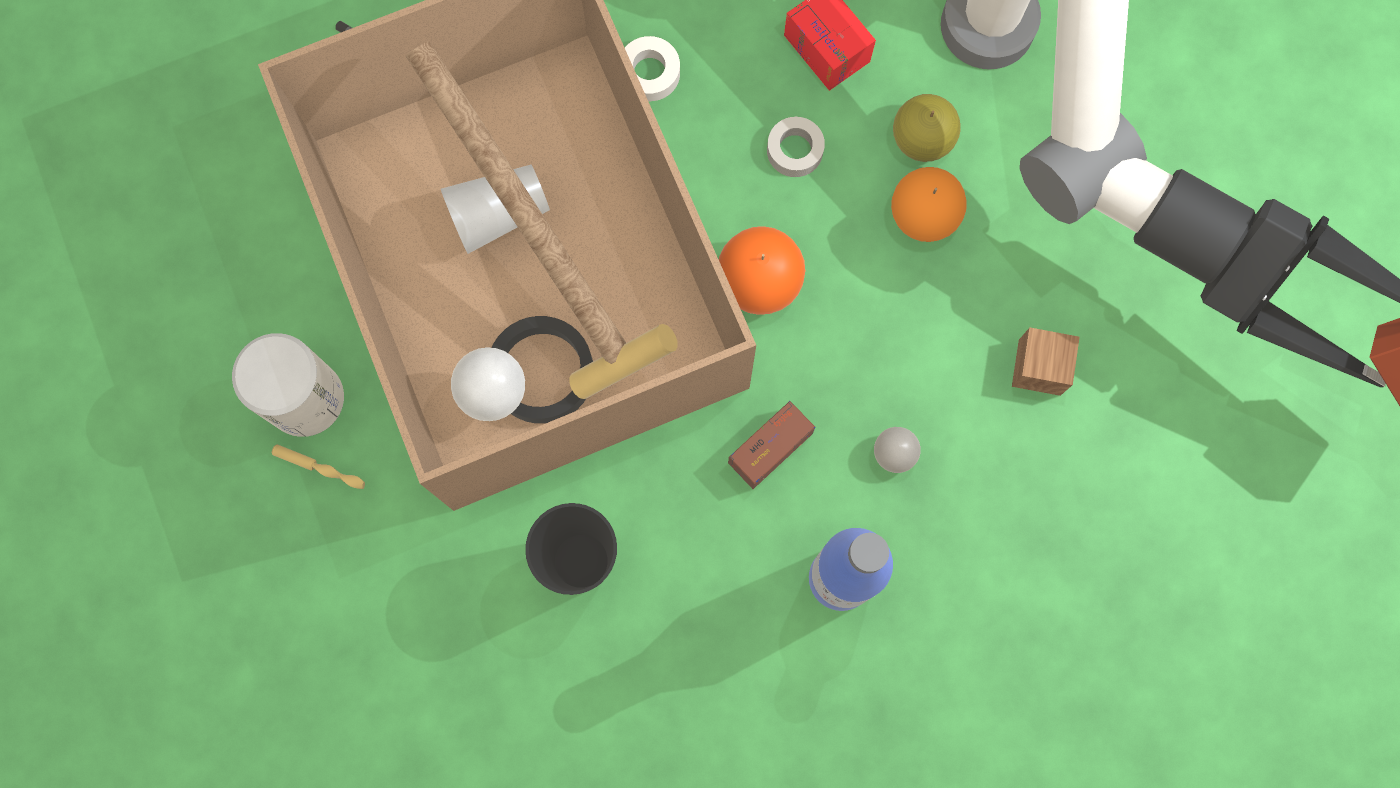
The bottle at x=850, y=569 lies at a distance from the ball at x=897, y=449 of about 0.20 metres.
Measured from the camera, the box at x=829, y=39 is 1.41 metres away.
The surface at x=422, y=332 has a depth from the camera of 1.40 metres.
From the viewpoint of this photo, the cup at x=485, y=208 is 1.36 metres away.
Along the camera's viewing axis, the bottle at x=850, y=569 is 1.16 metres out.
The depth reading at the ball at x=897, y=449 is 1.34 metres.
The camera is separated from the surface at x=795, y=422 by 1.35 metres.
